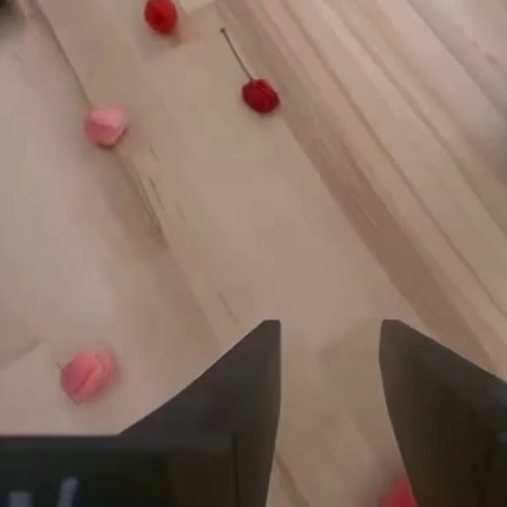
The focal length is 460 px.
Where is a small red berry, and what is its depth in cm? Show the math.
Position in the image: (258, 92)
Endpoints: (247, 83), (273, 109)
Span in pixels = √((273 − 247)² + (109 − 83)²) = 37 px
Physical span ≈ 2.6 cm
Distance = focal length × physical span / span in pixels = 460 × 2.6 / 37 = 32.3 cm
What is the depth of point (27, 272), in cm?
28.0
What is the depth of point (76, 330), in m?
0.271
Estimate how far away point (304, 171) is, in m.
0.311
